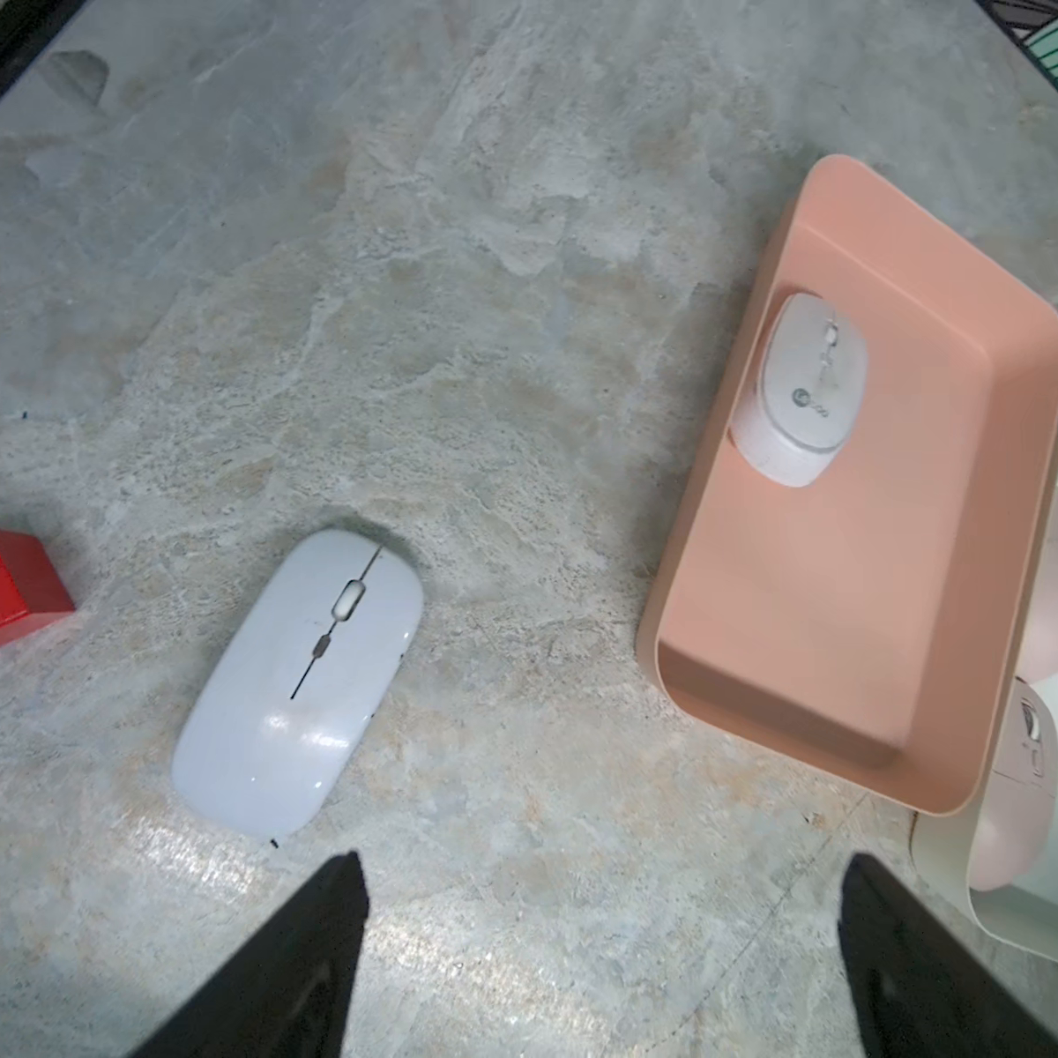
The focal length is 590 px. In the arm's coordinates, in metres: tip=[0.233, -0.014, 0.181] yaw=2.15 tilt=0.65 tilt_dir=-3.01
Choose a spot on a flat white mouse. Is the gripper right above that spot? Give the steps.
Flat white mouse: pixel (300, 676)
Spot straight below the gripper: (478, 705)
Error right in the picture ≈ -0.068 m
Error up in the picture ≈ 0.017 m
Picture right, in the arm's axes = (cos(yaw), sin(yaw)) = (cos(2.15), sin(2.15)) = (-0.547, 0.837)
Picture up, in the arm's axes = (-sin(yaw), cos(yaw)) = (-0.837, -0.547)
Move = error right × picture right + error up × picture up = -0.068 × (-0.547, 0.837) + 0.017 × (-0.837, -0.547) = (0.023, -0.066) m
Target = tip + move = (0.233, -0.014) + (0.023, -0.066) = (0.256, -0.080) m
Length of the move = √(0.023² + (-0.066)²) = 0.070 m
Lined up (within 0.02 m)? 0.070 ≥ 0.02, so no
